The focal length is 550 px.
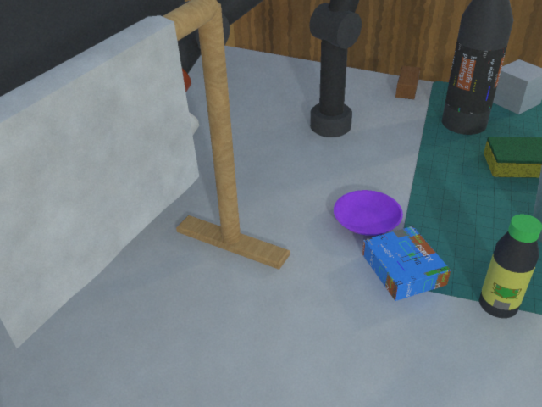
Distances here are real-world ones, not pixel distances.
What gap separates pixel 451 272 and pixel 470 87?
34.6 centimetres

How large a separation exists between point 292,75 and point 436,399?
29.35 inches

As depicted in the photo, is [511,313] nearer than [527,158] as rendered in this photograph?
Yes

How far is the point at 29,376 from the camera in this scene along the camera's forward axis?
0.59 metres

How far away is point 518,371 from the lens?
0.58 metres

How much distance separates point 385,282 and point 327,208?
0.17 metres

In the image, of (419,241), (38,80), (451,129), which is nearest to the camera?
(38,80)

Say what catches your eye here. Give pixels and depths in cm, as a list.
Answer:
- box [405,263]: 67.0 cm
- block [407,82]: 103.0 cm
- bottle [511,267]: 58.7 cm
- cube [519,86]: 96.2 cm

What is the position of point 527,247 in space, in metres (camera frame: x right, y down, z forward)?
(0.266, 0.045, 0.574)

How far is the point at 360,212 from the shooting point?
30.85 inches

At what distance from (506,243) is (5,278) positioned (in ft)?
1.57

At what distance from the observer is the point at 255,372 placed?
0.59 m

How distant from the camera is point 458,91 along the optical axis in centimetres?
90.2

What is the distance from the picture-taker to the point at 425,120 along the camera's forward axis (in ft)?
3.21

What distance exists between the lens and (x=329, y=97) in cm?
91.1

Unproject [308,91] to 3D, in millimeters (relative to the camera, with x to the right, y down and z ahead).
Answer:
(73, -218, 1076)

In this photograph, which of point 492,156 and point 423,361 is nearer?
point 423,361

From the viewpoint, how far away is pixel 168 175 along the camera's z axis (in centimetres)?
53.2
